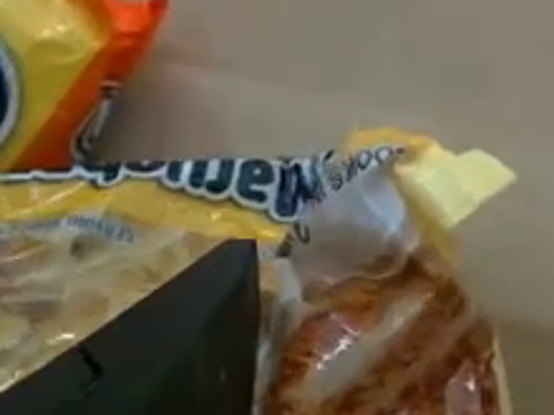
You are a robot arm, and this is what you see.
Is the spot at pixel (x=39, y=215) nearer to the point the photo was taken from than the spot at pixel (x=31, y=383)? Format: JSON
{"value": false}
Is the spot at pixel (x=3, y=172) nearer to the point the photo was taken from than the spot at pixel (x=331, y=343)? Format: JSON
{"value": false}
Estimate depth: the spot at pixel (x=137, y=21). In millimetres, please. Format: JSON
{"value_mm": 124}
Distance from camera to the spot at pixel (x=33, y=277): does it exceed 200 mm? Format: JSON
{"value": false}
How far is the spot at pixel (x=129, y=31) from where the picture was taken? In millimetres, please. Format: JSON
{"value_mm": 124}
